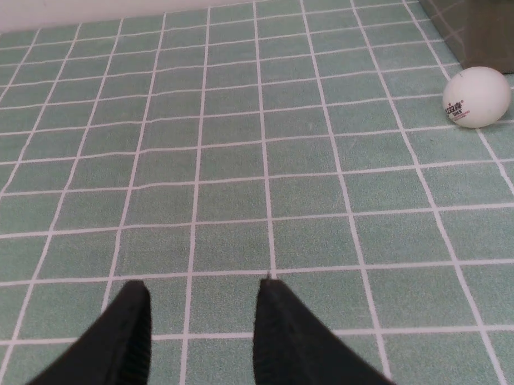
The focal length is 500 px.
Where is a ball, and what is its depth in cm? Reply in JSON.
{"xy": [477, 91], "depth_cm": 33.2}
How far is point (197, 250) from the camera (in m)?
0.303
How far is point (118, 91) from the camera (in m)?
0.447
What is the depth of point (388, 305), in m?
0.262
